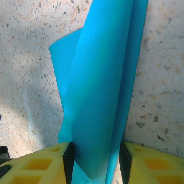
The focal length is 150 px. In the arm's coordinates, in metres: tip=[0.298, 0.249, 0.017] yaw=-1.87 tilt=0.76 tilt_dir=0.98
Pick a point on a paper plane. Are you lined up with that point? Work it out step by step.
Paper plane: at (98, 76)
Where the gripper would land if lowered straight down: (96, 149)
Offset right in the picture: about 0.005 m
Offset up in the picture: about 0.046 m
Picture right, in the arm's axes = (cos(yaw), sin(yaw)) = (cos(-1.87), sin(-1.87)) = (-0.295, -0.956)
Picture up, in the arm's axes = (-sin(yaw), cos(yaw)) = (0.956, -0.295)
Move = offset right * picture right + offset up * picture up = 0.005 * (-0.295, -0.956) + 0.046 * (0.956, -0.295) = (0.043, -0.018) m
Goal = tip + move = (0.298, 0.249) + (0.043, -0.018) = (0.341, 0.231) m
Distance to move = sqrt(0.043^2 + (-0.018)^2) = 0.047 m
Lined up (within 0.02 m)? 0.047 >= 0.02, so no
